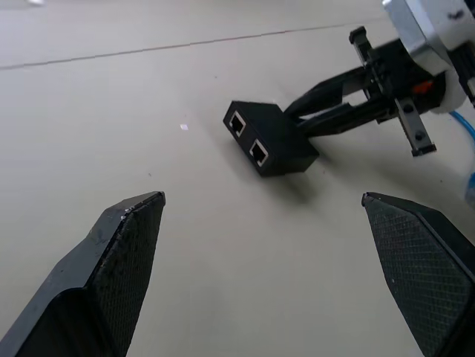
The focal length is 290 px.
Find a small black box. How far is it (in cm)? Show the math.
Pixel: (266, 134)
Opposite edges: (239, 102), (296, 172)
Apparent size = √((296 − 239)² + (172 − 102)²) = 90 px
Physical size ≈ 6.1 cm
Distance from the camera = focal length × physical size ÷ apparent size = 290 × 6.1 ÷ 90 = 19.7 cm
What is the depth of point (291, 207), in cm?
18.1
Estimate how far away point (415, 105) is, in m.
0.193
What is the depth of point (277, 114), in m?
0.215
